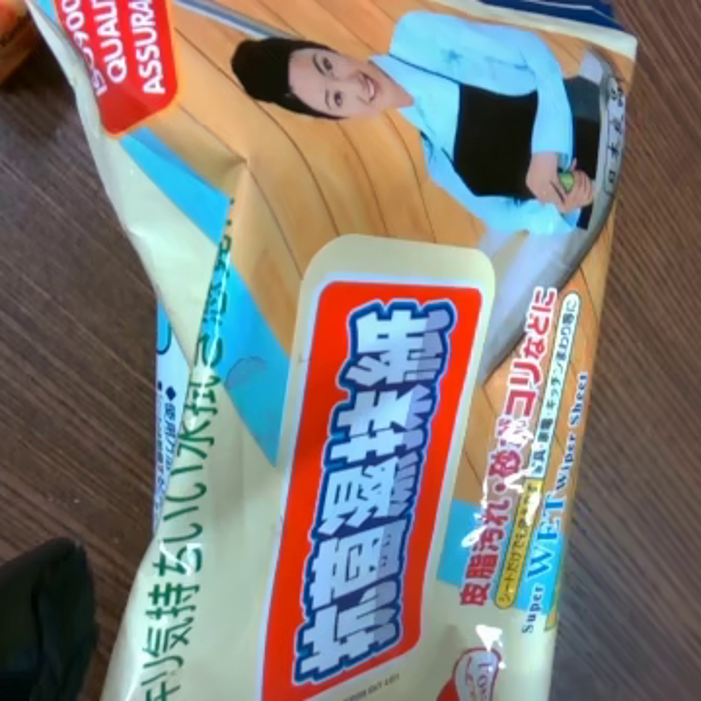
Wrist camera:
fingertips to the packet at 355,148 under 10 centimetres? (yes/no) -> Yes.
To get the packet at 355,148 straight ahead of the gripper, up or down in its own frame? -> Up.
